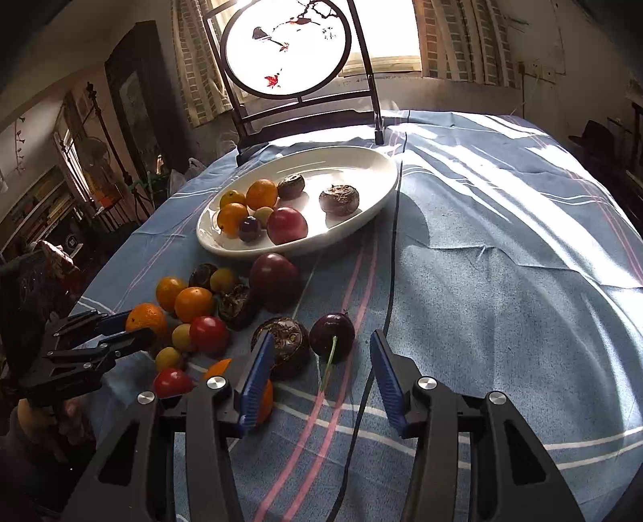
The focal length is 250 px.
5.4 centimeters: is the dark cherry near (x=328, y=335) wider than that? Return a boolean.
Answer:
False
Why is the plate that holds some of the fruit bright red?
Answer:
It isn't red; the plate is white.
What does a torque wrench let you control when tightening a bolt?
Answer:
How much turning force is applied
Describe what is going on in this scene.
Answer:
A table covered with a striped blue cloth holds an oval plate with some small round fruits on it, and more fruits lie loose on the cloth nearby. Black gripper jaws reach in from the bottom edge, and another gripper is at the left. Behind the table are a chair with a round decorated back, a bright window with curtains, and a dim, cluttered room.
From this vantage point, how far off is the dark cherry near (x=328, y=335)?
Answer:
14.4 centimeters.
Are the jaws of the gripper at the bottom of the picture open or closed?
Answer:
Open
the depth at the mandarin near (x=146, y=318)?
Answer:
17.2 centimeters.
